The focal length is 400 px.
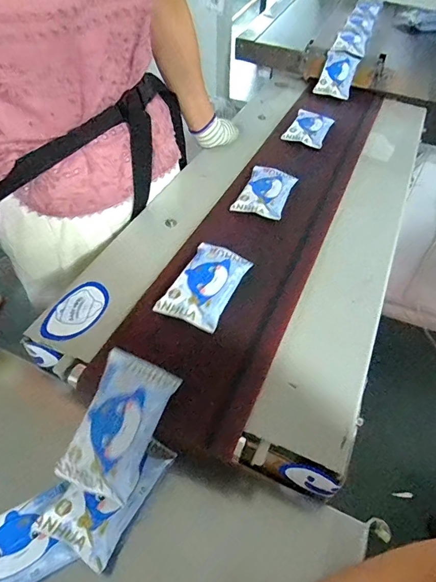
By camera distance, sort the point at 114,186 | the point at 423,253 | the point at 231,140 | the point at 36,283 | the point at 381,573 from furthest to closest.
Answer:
the point at 423,253, the point at 231,140, the point at 36,283, the point at 114,186, the point at 381,573

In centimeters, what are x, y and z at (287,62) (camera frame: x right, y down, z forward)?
(18.9, -62.0, 106.2)

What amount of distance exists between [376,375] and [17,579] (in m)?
1.27

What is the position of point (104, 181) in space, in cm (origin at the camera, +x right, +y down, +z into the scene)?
(-16.3, -15.9, 58.6)

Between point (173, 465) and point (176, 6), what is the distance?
0.68 metres

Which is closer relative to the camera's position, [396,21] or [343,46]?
[343,46]

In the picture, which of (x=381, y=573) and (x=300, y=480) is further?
(x=300, y=480)

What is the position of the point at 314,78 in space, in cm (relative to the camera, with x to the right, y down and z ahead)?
(26.3, -57.5, 105.3)

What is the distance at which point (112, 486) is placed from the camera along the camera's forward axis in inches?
16.62

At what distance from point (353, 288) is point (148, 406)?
0.34m

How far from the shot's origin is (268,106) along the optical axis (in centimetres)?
95.5

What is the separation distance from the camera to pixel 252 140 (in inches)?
33.34

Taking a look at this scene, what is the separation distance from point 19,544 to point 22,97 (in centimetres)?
49.0

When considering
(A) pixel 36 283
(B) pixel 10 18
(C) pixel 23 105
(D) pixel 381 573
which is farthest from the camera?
(A) pixel 36 283

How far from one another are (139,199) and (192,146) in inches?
8.79

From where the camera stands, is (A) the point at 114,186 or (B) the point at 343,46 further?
(B) the point at 343,46

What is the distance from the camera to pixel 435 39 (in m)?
1.09

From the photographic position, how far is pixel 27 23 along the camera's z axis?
424mm

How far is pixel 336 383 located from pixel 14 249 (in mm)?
535

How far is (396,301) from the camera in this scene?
156.0 centimetres

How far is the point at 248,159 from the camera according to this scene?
79.5cm

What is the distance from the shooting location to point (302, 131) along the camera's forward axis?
2.759 ft

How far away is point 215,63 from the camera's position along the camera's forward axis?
45.80 inches
